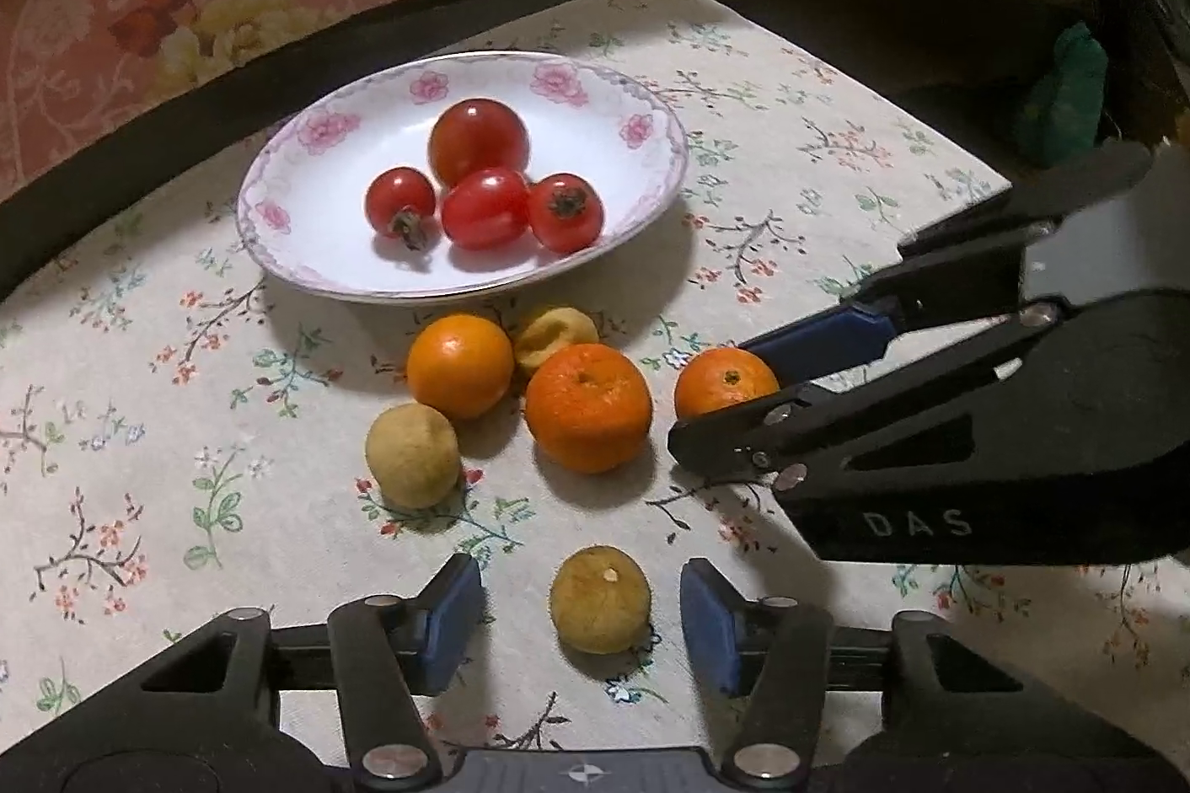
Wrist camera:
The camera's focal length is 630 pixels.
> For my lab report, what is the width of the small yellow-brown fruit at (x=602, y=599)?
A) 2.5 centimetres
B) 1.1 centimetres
A) 2.5 centimetres
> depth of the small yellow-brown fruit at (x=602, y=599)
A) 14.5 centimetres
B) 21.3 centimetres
A) 14.5 centimetres
